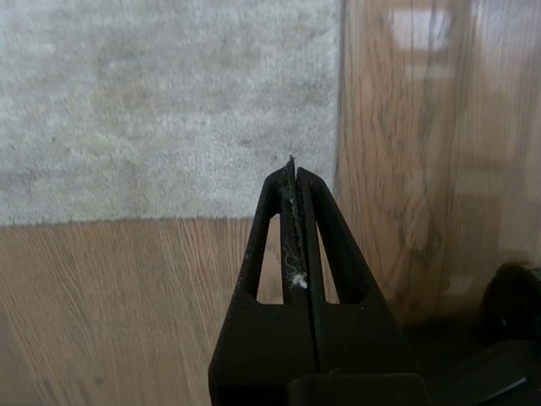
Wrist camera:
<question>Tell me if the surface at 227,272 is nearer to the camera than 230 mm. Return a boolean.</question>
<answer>False</answer>
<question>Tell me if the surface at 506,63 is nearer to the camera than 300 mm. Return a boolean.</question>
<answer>False</answer>
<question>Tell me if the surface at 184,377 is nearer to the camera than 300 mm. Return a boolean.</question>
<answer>False</answer>
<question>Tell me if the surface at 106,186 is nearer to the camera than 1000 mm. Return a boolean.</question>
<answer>True</answer>
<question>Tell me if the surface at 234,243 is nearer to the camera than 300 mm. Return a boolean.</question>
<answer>False</answer>
